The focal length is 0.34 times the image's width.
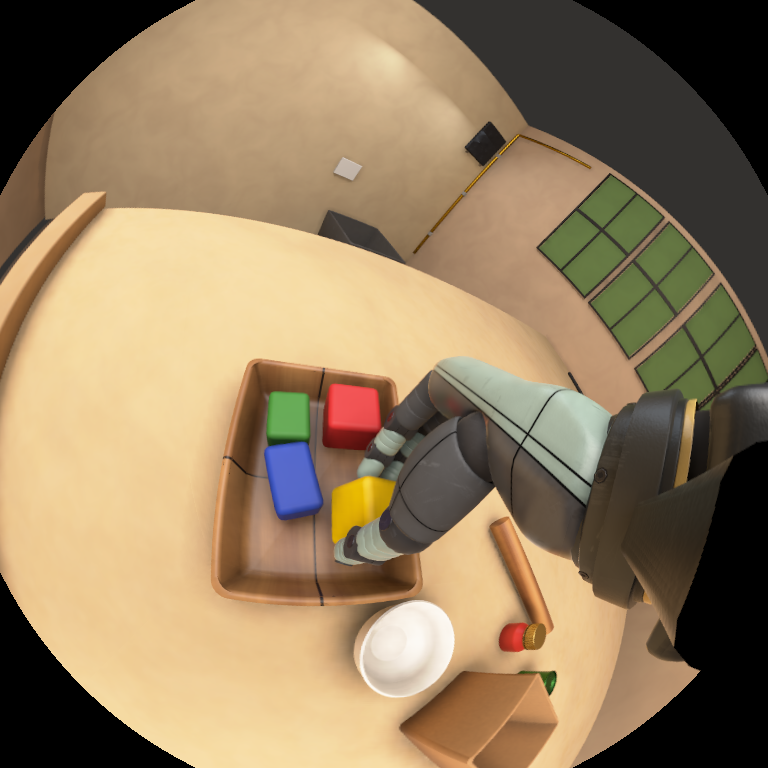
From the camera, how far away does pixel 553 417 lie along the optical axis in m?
0.063

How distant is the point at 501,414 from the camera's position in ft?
0.260

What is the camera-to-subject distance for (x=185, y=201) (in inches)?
60.19

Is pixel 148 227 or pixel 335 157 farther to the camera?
pixel 335 157

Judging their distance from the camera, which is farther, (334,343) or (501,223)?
(501,223)

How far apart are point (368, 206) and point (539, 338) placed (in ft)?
7.876

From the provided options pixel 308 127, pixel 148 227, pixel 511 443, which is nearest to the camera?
pixel 511 443

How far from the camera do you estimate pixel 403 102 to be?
1.461 m

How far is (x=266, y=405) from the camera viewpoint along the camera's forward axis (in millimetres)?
257

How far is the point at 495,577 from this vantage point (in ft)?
0.957

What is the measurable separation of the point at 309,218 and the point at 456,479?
10.340ft

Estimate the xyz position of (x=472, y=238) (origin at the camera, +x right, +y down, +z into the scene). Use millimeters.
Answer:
(1129, -1857, 2796)

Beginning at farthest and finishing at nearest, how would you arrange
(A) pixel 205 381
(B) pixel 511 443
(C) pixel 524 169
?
(C) pixel 524 169 → (A) pixel 205 381 → (B) pixel 511 443

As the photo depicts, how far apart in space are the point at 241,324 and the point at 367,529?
0.307 meters

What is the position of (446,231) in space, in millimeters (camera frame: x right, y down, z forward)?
(867, -2115, 3074)

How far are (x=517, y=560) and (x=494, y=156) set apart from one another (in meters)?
4.075

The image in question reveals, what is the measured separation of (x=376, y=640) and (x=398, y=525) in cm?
20.4

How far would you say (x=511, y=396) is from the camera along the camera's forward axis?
0.081 metres

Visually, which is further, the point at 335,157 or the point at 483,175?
the point at 483,175

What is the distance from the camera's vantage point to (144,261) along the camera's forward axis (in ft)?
0.811

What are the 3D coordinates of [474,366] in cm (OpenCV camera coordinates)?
(4.3, -0.8, 11.6)

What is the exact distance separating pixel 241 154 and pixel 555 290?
3372 mm

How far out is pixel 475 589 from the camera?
0.263 m
